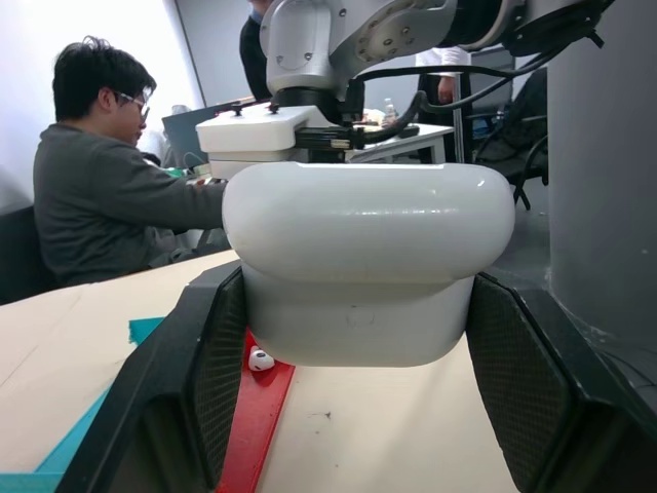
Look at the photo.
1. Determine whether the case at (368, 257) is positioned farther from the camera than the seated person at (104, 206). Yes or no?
no
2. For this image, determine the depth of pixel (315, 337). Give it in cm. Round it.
9 centimetres
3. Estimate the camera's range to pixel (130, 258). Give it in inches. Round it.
38 inches
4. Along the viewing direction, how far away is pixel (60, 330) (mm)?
497 millimetres
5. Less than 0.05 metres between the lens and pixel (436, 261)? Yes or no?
no
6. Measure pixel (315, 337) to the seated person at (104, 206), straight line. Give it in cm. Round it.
97 centimetres
